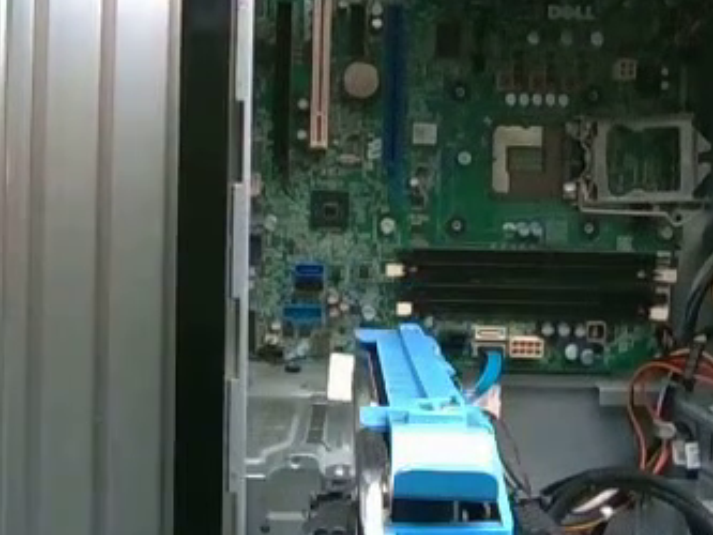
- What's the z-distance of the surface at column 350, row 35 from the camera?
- about 465 millimetres
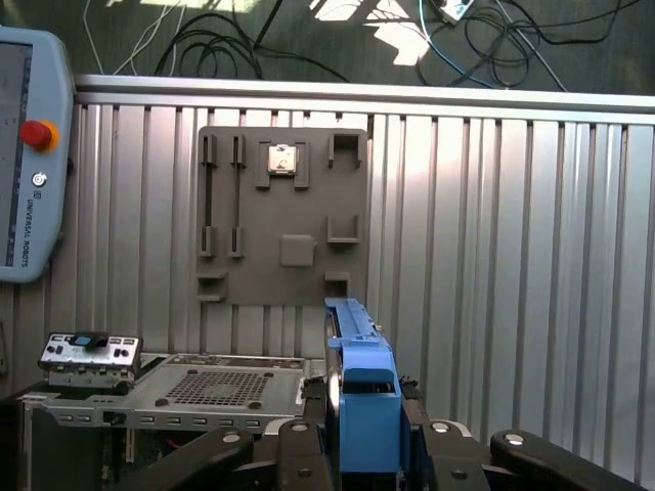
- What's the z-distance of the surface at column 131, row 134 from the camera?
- about 500 millimetres
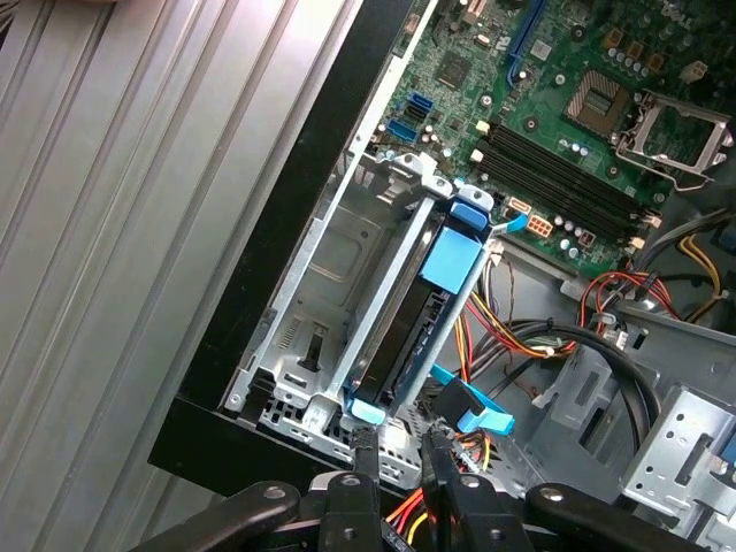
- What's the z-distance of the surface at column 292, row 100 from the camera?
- about 363 millimetres
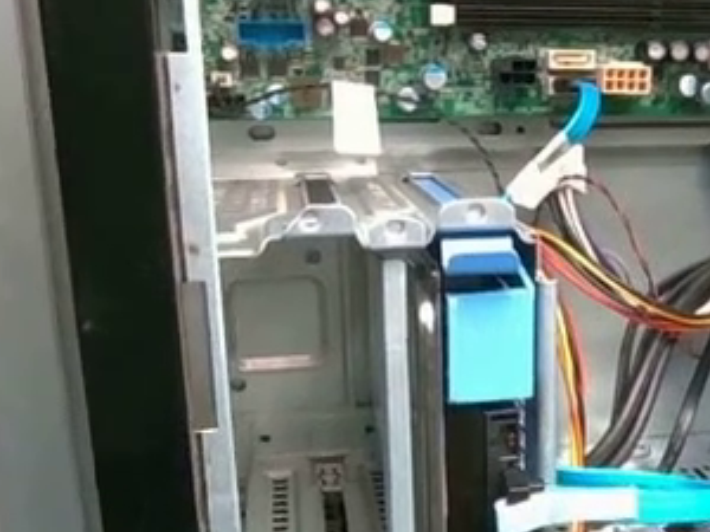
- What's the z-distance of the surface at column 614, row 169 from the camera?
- about 372 millimetres
